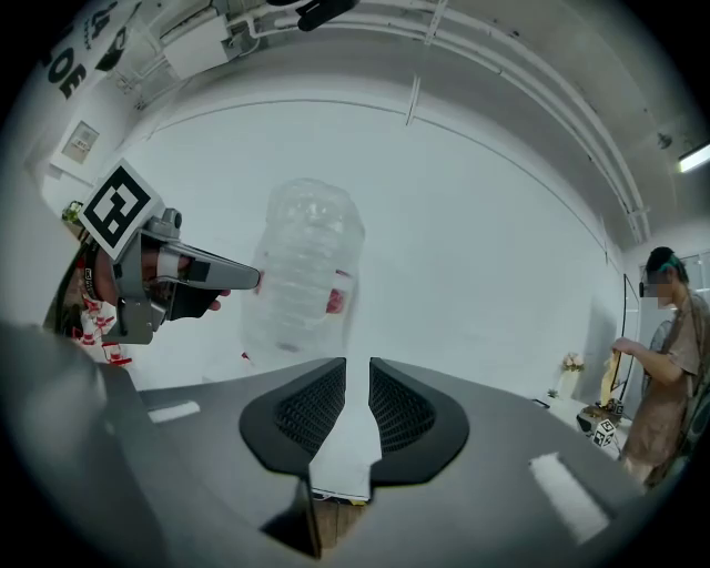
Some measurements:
(1) If I'm looking through this camera, how far away is the surface at 487,234?
[1] 62.9 centimeters [2] 38.1 centimeters [3] 171.5 centimeters [4] 103.9 centimeters
Solution: [1] 62.9 centimeters
(2) What is the distance between the camera and the surface at 447,331?
[1] 56.9 centimeters [2] 113.0 centimeters [3] 80.2 centimeters
Solution: [1] 56.9 centimeters
(3) nearer the camera? the surface at 227,338 or the surface at 440,184
[1] the surface at 440,184 [2] the surface at 227,338
Solution: [2] the surface at 227,338
